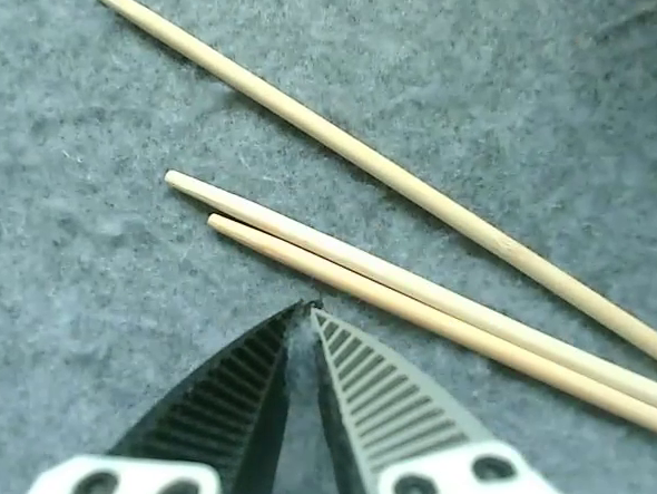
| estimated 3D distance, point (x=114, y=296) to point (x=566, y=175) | 12.5 centimeters |
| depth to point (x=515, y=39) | 13.3 centimeters |
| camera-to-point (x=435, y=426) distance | 7.9 centimeters |
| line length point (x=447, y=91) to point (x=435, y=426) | 9.0 centimeters |
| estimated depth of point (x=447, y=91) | 13.4 centimeters |
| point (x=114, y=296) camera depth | 13.9 centimeters |
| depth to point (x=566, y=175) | 13.0 centimeters |
